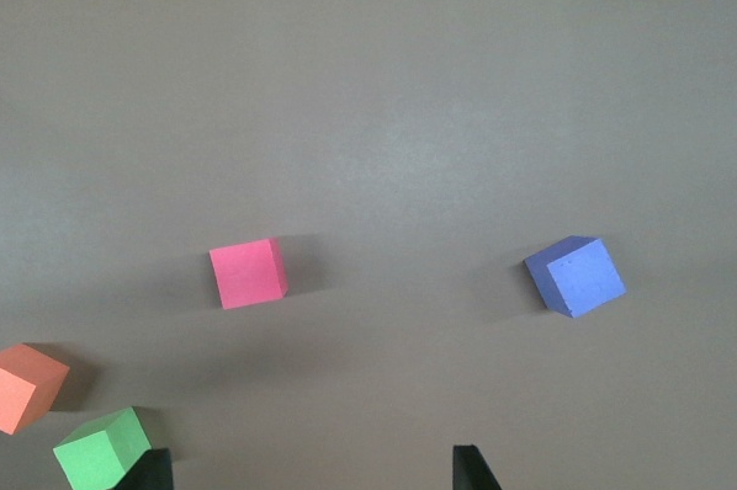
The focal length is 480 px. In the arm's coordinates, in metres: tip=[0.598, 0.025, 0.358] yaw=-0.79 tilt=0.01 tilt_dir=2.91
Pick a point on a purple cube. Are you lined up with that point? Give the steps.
Purple cube: pixel (573, 272)
Going straight down, the gripper lands at: (336, 294)
Offset right in the image ≈ 0.233 m
Offset up in the image ≈ 0.027 m
Image right, in the arm's axes = (cos(yaw), sin(yaw)) = (cos(-0.79), sin(-0.79)) = (0.704, -0.710)
Image up, in the arm's axes = (-sin(yaw), cos(yaw)) = (0.710, 0.704)
Move = offset right × image right + offset up × image up = 0.233 × (0.704, -0.710) + 0.027 × (0.710, 0.704) = (0.183, -0.146) m
New position = tip + move = (0.598, 0.025) + (0.183, -0.146) = (0.781, -0.121) m
Distance to move = √(0.183² + (-0.146)²) = 0.234 m
Lined up (within 0.02 m)? 0.234 ≥ 0.02, so no
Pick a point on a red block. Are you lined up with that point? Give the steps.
Red block: pixel (248, 269)
Going straight down, the gripper lands at: (336, 294)
Offset right in the image ≈ -0.081 m
Offset up in the image ≈ 0.036 m
Image right, in the arm's axes = (cos(yaw), sin(yaw)) = (cos(-0.79), sin(-0.79)) = (0.704, -0.710)
Image up, in the arm's axes = (-sin(yaw), cos(yaw)) = (0.710, 0.704)
Move = offset right × image right + offset up × image up = -0.081 × (0.704, -0.710) + 0.036 × (0.710, 0.704) = (-0.031, 0.083) m
New position = tip + move = (0.598, 0.025) + (-0.031, 0.083) = (0.567, 0.108) m
Distance to move = √((-0.031)² + 0.083²) = 0.089 m
Lined up (within 0.02 m)? 0.089 ≥ 0.02, so no
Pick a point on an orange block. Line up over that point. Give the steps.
Orange block: pixel (15, 383)
Going straight down, the gripper lands at: (336, 294)
Offset right in the image ≈ -0.317 m
Offset up in the image ≈ -0.074 m
Image right, in the arm's axes = (cos(yaw), sin(yaw)) = (cos(-0.79), sin(-0.79)) = (0.704, -0.710)
Image up, in the arm's axes = (-sin(yaw), cos(yaw)) = (0.710, 0.704)
Move = offset right × image right + offset up × image up = -0.317 × (0.704, -0.710) + (-0.074) × (0.710, 0.704) = (-0.276, 0.173) m
New position = tip + move = (0.598, 0.025) + (-0.276, 0.173) = (0.322, 0.198) m
Distance to move = √((-0.276)² + 0.173²) = 0.326 m
Lined up before the move (within 0.02 m)? 0.326 ≥ 0.02, so no
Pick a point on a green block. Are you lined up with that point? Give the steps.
Green block: pixel (102, 449)
Going straight down, the gripper lands at: (336, 294)
Offset right in the image ≈ -0.237 m
Offset up in the image ≈ -0.145 m
Image right, in the arm's axes = (cos(yaw), sin(yaw)) = (cos(-0.79), sin(-0.79)) = (0.704, -0.710)
Image up, in the arm's axes = (-sin(yaw), cos(yaw)) = (0.710, 0.704)
Move = offset right × image right + offset up × image up = -0.237 × (0.704, -0.710) + (-0.145) × (0.710, 0.704) = (-0.270, 0.066) m
New position = tip + move = (0.598, 0.025) + (-0.270, 0.066) = (0.328, 0.091) m
Distance to move = √((-0.270)² + 0.066²) = 0.278 m
Lined up (within 0.02 m)? 0.278 ≥ 0.02, so no
